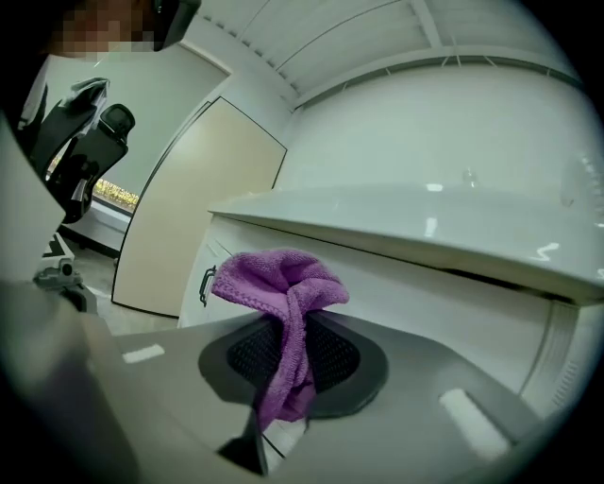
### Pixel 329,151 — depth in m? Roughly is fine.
1.02

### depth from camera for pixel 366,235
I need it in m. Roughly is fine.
0.11

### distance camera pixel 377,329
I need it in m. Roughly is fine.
0.07

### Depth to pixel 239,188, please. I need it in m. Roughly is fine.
1.12

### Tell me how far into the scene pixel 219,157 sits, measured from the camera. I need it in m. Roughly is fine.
0.98

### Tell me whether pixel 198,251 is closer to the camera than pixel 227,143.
yes

